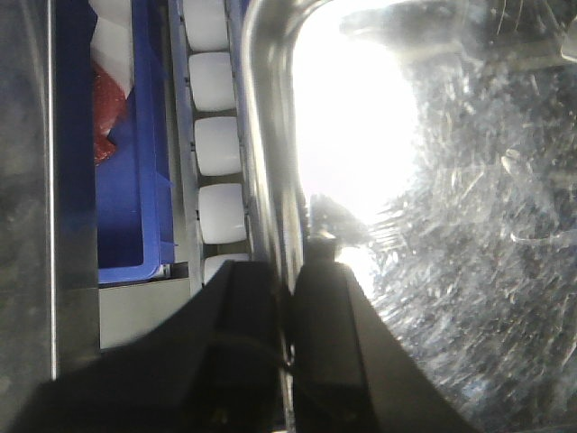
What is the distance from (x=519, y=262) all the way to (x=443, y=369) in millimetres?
43

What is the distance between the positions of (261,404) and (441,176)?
97mm

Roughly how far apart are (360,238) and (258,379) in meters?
0.074

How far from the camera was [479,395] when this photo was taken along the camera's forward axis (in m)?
0.150

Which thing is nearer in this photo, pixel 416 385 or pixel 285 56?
pixel 416 385

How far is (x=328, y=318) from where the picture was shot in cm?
9.0

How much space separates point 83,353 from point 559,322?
0.595ft

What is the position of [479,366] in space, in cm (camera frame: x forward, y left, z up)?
(14.8, -6.7, -5.6)

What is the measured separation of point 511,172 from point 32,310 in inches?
6.94

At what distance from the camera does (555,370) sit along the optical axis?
0.149 metres

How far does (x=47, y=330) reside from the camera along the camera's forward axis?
0.550ft

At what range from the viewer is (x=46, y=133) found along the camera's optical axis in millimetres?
192

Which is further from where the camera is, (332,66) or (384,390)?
(332,66)

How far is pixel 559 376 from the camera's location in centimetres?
14.9

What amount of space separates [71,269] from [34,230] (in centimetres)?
2.3

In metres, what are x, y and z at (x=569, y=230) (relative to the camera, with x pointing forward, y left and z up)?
(0.153, -0.100, -0.012)

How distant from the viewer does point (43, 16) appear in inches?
7.93

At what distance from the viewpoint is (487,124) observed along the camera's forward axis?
0.147 metres

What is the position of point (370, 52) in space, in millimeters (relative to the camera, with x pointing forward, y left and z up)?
(141, -30, 46)

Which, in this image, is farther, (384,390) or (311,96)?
(311,96)

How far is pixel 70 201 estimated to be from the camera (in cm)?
19.8
